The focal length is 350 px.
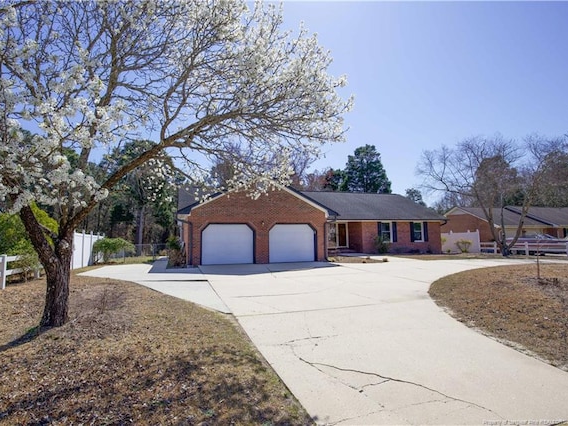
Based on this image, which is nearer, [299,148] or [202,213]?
[299,148]

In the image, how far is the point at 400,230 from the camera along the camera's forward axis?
24.9 meters

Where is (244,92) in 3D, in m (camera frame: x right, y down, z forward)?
(-0.65, -1.96, 5.63)

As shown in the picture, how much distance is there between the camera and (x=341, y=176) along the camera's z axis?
47.9m

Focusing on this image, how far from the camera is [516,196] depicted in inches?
1701

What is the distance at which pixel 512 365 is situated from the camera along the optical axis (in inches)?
180

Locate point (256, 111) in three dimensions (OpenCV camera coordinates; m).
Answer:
(-0.48, -1.73, 5.91)

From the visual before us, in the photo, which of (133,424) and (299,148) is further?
(299,148)

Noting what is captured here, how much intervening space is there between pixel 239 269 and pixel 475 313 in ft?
32.5

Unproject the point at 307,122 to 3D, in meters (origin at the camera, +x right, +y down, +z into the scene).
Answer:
(0.41, -1.61, 6.19)

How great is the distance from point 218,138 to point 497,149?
2391 cm

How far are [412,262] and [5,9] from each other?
17.3 m

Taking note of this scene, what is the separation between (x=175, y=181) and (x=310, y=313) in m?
4.28

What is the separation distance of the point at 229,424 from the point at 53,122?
3.57m

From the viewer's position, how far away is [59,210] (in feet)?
18.6

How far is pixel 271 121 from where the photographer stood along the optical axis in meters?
6.19

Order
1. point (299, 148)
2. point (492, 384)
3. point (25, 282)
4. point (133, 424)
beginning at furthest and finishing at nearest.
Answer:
point (25, 282) → point (299, 148) → point (492, 384) → point (133, 424)

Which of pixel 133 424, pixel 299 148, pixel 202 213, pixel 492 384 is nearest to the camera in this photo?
pixel 133 424

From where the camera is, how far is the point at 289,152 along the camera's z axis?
7072 mm

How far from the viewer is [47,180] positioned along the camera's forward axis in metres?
4.17

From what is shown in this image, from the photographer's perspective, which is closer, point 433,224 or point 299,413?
point 299,413

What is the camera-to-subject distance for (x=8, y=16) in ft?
13.6

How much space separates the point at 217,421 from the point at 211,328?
2837 mm
